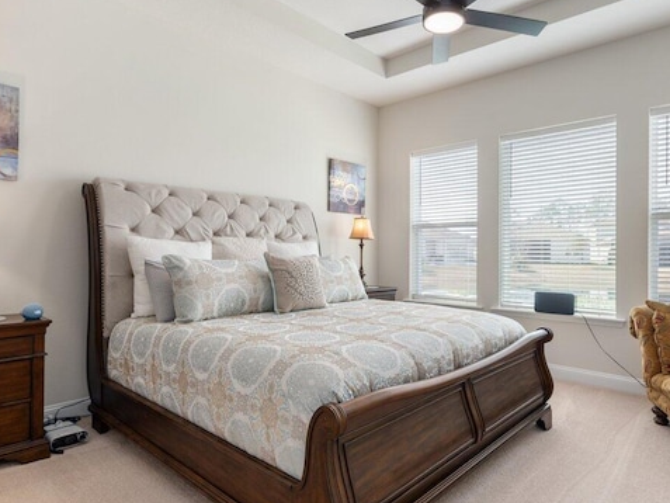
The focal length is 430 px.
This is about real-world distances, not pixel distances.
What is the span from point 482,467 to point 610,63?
336cm

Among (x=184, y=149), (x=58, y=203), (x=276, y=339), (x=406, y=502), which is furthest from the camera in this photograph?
(x=184, y=149)

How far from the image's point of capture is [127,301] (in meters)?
2.98

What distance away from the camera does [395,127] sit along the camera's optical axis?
5140 mm

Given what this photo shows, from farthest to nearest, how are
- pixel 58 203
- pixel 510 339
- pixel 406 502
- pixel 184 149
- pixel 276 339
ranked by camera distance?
pixel 184 149
pixel 58 203
pixel 510 339
pixel 276 339
pixel 406 502

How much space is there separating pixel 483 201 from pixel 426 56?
1.50 metres

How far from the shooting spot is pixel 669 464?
217 centimetres

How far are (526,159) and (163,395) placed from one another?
11.9 feet

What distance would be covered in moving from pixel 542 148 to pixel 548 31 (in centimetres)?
102

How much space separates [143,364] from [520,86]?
390 cm

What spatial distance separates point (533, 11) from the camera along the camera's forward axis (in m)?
3.31

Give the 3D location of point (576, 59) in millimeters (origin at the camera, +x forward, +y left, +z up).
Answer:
(3658, -2129, 1684)

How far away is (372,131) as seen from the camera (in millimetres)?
5259

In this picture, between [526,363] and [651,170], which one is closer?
[526,363]

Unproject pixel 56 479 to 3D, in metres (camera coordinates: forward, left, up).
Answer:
(2.26, 1.38, -1.14)

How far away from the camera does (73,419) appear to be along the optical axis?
2976 millimetres

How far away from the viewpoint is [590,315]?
3572 mm

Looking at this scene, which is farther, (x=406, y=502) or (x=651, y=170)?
(x=651, y=170)

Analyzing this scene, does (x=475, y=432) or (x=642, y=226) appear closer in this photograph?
(x=475, y=432)

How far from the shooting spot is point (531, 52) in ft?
12.1

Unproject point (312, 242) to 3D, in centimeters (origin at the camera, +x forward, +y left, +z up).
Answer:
(400, 19, 8)

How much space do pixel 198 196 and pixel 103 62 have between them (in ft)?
3.60

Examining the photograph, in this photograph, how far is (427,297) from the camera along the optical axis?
4.85 meters
